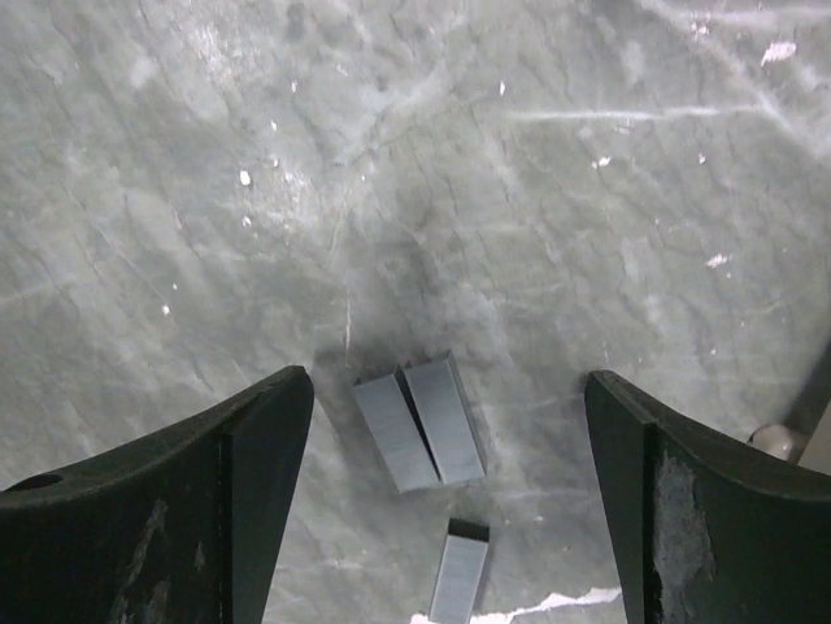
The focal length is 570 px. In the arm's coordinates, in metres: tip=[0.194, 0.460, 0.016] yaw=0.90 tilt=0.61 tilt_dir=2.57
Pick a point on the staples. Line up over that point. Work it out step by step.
Staples: pixel (446, 414)
Where the gripper would land: (448, 380)
Gap right in the image ≈ 0.000 m
Gap up in the image ≈ -0.009 m
Image right, in the arm's axes = (cos(yaw), sin(yaw)) = (cos(0.90), sin(0.90)) = (0.622, 0.783)
Image up, in the arm's axes = (-sin(yaw), cos(yaw)) = (-0.783, 0.622)
Move = gap right * image right + gap up * image up = 0.000 * (0.622, 0.783) + (-0.009) * (-0.783, 0.622) = (0.007, -0.006) m
Goal = tip + move = (0.194, 0.460) + (0.007, -0.006) = (0.201, 0.454) m
Length of the move = sqrt(0.007^2 + (-0.006)^2) = 0.009 m
Lined up already (within 0.02 m)? 0.009 < 0.02, so yes
